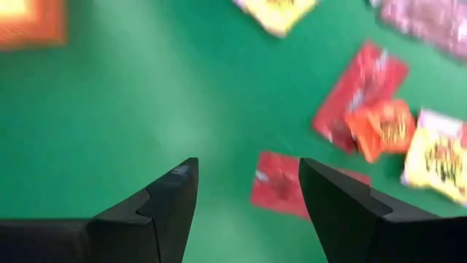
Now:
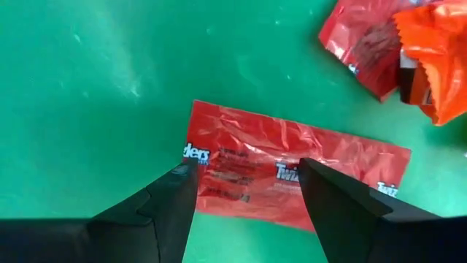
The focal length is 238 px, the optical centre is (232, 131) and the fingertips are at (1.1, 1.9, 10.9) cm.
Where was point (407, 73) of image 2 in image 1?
[355, 141]
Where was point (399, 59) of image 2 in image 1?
[351, 135]
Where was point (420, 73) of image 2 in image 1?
[358, 140]
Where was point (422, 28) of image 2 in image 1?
[355, 123]
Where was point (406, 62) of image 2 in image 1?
[353, 136]
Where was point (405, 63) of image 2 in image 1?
[353, 137]
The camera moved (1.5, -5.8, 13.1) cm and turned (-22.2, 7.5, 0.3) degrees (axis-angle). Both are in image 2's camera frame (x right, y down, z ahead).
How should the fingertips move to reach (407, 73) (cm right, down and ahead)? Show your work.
In image 1: (355, 141)
Lens distortion: small
With the camera's turn undone = (355, 141) rotated by (22.2, -7.5, -0.3) degrees = (323, 47)
Shift in x = 323 - 407 = -84 px
Pixels from centre = 323 - 232 = 91 px
Depth = (focal length * move right - pixels from centre * move ahead) / shift = (238 * 1.5 - 91 * 13.1) / (-84) = (357 - 1192.1) / (-84) = -835.1 / (-84) = 9.9 cm
Right of the camera = (x - centre x) * depth / focal length = (407 - 232) * 9.9 / 238 = 7.3 cm
Down from the camera = (y - centre y) * depth / focal length = (73 - 131) * 9.9 / 238 = -2.4 cm
Offset = (right, down, depth) - fingertips = (7.3, -2.4, 9.9) - (1.1, 1.9, 10.9) = (6.2, -4.3, -1.0) cm
Between the fingers? no
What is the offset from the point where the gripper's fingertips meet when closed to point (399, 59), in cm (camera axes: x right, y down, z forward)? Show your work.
In image 1: (351, 135)
Lens distortion: small
With the camera's turn undone = (351, 135) rotated by (22.2, -7.5, -0.3) degrees = (321, 40)
Shift in x = 321 - 399 = -78 px
Pixels from centre = 321 - 232 = 89 px
Depth = (focal length * move right - pixels from centre * move ahead) / shift = (238 * 1.5 - 89 * 13.1) / (-78) = (357 - 1165.9) / (-78) = -808.9 / (-78) = 10.4 cm
Right of the camera = (x - centre x) * depth / focal length = (399 - 232) * 10.4 / 238 = 7.3 cm
Down from the camera = (y - centre y) * depth / focal length = (59 - 131) * 10.4 / 238 = -3.1 cm
Offset = (right, down, depth) - fingertips = (7.3, -3.1, 10.4) - (1.1, 1.9, 10.9) = (6.2, -5.0, -0.5) cm
Between the fingers? no
